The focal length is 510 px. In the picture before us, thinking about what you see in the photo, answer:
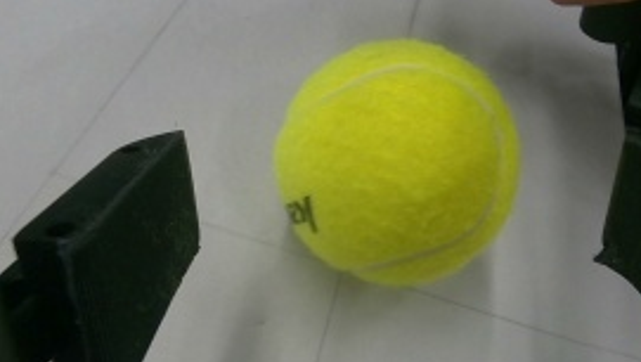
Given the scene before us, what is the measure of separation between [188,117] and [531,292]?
13.1 centimetres

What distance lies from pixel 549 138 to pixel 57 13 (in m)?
0.20

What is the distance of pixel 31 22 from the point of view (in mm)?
198

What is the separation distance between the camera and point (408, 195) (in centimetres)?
10.9

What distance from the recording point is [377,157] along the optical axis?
0.11 metres

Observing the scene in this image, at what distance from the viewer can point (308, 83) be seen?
13.2 cm

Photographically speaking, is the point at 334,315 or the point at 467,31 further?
the point at 467,31

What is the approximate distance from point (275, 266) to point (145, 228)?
0.08 m

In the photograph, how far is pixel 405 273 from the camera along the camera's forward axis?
0.12 metres

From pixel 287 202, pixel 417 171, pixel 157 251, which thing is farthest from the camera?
pixel 287 202

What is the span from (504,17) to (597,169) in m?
0.10

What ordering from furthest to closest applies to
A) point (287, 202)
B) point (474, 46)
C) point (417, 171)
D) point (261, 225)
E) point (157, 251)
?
1. point (474, 46)
2. point (261, 225)
3. point (287, 202)
4. point (417, 171)
5. point (157, 251)

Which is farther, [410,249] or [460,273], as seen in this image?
[460,273]

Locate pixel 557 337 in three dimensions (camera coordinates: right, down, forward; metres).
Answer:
(0.075, 0.050, 0.155)

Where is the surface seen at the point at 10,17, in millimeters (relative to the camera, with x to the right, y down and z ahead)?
(-111, -59, 197)

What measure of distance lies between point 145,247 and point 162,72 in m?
0.13

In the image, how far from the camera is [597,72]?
0.24 meters

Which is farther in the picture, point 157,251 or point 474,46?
point 474,46

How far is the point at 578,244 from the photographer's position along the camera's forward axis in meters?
0.18

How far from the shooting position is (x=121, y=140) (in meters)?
0.17

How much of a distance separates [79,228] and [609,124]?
8.90 inches

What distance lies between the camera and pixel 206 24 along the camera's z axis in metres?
0.21

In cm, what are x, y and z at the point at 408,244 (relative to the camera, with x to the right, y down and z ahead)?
(2.0, 1.5, 11.4)
